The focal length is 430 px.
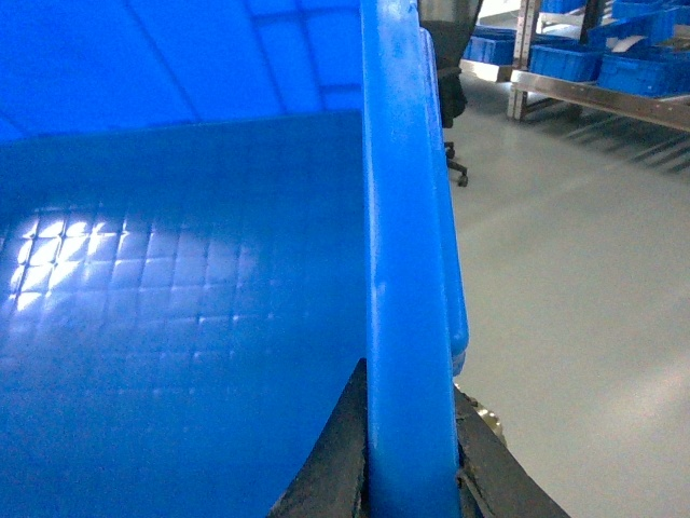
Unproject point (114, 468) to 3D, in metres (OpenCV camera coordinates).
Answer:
(-0.127, 0.107, 0.231)

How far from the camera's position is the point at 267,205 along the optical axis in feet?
0.932

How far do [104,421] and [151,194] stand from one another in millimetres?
150

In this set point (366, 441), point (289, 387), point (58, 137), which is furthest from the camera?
point (58, 137)

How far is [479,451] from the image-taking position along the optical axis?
71 millimetres

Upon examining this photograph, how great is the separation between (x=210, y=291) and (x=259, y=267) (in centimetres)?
3.3

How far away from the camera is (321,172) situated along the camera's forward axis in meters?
0.289

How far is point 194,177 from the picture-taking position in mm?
302

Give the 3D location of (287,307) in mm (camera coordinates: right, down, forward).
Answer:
(-38, 22, 254)

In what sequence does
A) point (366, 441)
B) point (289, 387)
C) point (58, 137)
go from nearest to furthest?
point (366, 441), point (289, 387), point (58, 137)

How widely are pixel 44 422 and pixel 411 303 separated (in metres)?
0.259

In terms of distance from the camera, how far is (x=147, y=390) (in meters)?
0.245

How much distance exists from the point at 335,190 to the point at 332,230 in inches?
1.17

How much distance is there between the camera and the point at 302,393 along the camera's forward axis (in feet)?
0.760

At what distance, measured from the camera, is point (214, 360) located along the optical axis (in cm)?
24.5

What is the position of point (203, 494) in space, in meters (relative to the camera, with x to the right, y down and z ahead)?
(-0.076, 0.115, 0.220)

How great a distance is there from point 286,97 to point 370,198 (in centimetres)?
22.5

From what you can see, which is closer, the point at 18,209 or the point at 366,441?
the point at 366,441

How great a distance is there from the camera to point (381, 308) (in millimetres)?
84

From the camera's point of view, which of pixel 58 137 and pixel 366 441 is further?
pixel 58 137

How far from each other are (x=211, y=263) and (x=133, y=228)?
0.069 metres

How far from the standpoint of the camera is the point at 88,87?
0.280m

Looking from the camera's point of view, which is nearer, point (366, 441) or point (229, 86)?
point (366, 441)
